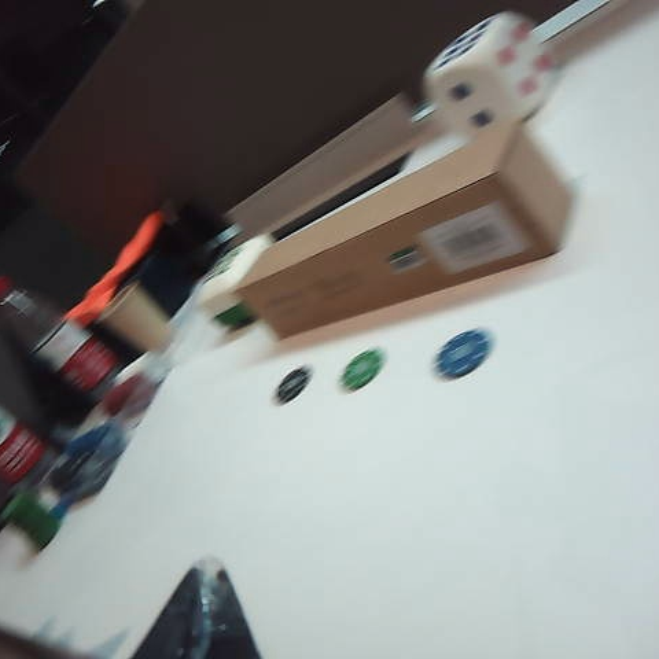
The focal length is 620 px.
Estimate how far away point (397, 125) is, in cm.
76.3
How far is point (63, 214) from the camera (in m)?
1.221
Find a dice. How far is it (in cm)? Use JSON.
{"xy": [494, 74], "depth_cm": 53.8}
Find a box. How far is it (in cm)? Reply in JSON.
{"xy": [482, 212], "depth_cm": 39.2}
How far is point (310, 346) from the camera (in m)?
0.545
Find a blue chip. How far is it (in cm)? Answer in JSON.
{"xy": [464, 353], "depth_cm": 37.9}
